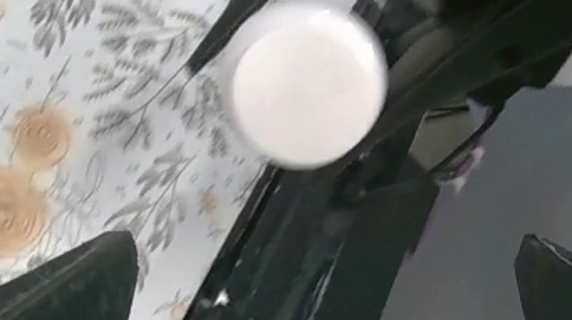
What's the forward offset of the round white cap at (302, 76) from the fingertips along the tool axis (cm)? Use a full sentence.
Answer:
Along the gripper's pointing direction, the round white cap at (302, 76) lies ahead of the fingertips by 4.8 cm.
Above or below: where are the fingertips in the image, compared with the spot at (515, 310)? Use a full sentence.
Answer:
The fingertips appear above the spot at (515, 310) in the image.
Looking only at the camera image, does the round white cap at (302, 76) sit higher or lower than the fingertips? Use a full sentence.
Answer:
In the camera image, the round white cap at (302, 76) appears higher than the fingertips.
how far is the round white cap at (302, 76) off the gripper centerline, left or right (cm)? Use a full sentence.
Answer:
The arm's lateral step to align the jaws with the round white cap at (302, 76) is 0.7 cm left.
